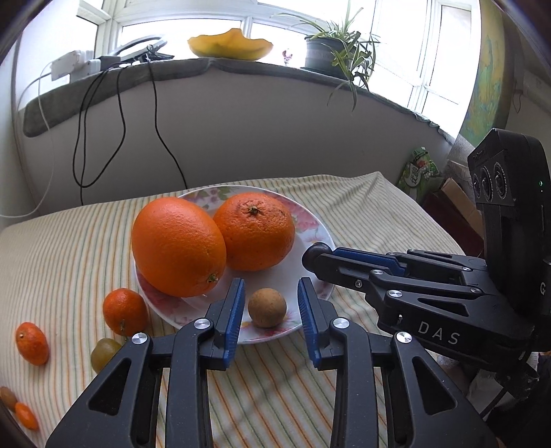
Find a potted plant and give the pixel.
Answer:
(331, 59)

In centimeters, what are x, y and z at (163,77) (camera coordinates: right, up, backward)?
(-18.9, 26.3, -26.2)

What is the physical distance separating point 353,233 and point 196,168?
13.14 inches

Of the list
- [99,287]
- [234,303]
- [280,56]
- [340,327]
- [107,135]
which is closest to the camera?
[340,327]

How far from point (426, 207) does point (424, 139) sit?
27.4 centimetres

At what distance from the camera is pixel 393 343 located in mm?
62

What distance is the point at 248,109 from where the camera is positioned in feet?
1.214

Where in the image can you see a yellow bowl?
(229, 43)

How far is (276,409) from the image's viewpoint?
4.08 inches

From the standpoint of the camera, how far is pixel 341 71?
397mm

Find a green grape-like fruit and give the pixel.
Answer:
(105, 353)

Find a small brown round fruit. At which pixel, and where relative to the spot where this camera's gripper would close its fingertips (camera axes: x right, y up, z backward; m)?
[267,307], offset (-0.002, -0.013, 0.009)

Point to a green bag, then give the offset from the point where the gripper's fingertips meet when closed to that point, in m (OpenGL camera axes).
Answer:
(418,172), offset (0.548, 0.243, -0.496)

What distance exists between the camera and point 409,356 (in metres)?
0.052

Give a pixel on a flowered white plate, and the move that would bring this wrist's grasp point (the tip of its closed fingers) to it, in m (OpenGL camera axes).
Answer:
(312, 224), offset (0.042, 0.039, -0.084)

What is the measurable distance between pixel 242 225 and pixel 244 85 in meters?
0.325

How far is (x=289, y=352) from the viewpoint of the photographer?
14.0 centimetres

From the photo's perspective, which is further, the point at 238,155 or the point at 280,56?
the point at 280,56

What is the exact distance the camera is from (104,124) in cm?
25.5

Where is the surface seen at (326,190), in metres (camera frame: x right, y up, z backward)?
(0.089, 0.061, -0.328)

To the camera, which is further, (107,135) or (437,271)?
(107,135)

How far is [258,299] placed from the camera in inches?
4.91

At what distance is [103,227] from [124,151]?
7.74 inches
